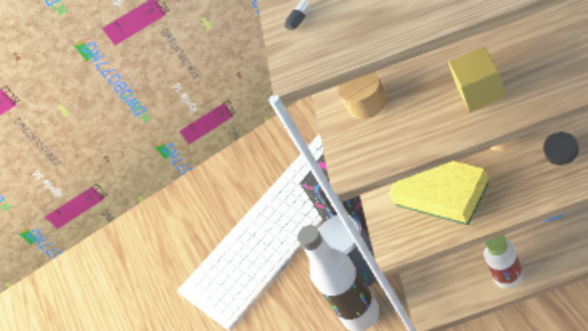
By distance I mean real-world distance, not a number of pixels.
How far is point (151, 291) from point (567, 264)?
693 millimetres

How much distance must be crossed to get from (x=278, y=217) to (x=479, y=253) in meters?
0.36

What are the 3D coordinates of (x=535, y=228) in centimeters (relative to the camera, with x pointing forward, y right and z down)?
(135.7, 36.5, 9.8)

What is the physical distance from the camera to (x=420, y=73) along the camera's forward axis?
1.13 m

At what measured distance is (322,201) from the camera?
139.0 cm

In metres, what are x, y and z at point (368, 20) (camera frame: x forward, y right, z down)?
(0.952, 0.078, -0.153)

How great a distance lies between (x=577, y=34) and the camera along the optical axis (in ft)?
3.52

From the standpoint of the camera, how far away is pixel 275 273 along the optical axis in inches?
58.82

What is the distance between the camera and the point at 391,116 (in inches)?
43.55

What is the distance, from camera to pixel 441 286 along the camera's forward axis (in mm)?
1363

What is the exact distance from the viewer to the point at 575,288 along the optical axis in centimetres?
129.1

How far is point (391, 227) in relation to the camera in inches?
48.62

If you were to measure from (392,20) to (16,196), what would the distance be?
0.98m

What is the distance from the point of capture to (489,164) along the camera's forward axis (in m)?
1.23

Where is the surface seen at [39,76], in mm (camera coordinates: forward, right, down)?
(1562, -415, -149)
